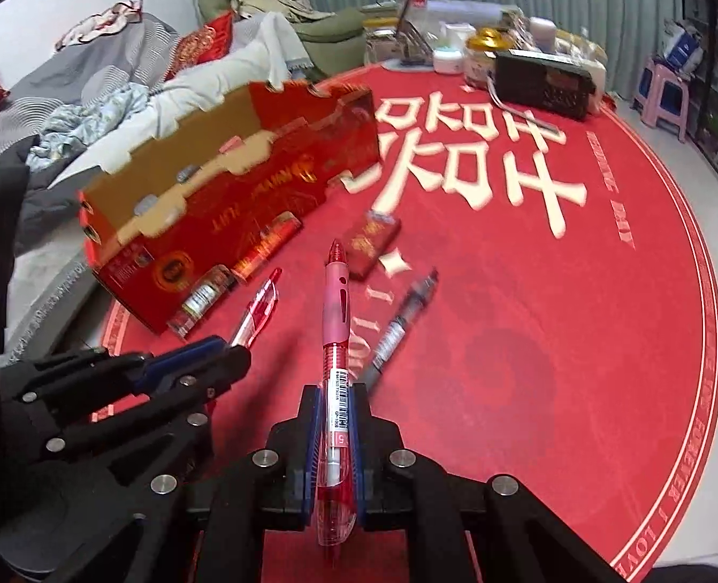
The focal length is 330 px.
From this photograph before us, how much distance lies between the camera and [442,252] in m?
0.253

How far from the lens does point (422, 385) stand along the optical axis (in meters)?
0.190

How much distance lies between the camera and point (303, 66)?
4.528ft

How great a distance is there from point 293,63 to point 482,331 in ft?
5.414

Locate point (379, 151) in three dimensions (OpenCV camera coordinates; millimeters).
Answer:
(23, -152, 336)

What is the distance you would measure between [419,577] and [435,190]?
307 mm

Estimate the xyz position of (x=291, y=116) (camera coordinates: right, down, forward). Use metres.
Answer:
(-0.086, -0.236, 0.392)

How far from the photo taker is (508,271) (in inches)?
9.14

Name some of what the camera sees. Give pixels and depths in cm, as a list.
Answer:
- pink grip (336,318): 13.5 cm

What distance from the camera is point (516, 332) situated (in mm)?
201

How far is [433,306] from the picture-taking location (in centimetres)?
22.3

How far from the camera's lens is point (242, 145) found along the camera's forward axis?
44.2 cm

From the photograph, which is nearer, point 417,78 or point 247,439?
point 247,439

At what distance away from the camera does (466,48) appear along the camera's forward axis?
1.467 feet

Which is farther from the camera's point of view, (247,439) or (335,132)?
(335,132)

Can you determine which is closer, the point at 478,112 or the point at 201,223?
the point at 201,223

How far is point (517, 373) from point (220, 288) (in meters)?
0.228

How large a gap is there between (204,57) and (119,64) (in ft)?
1.538
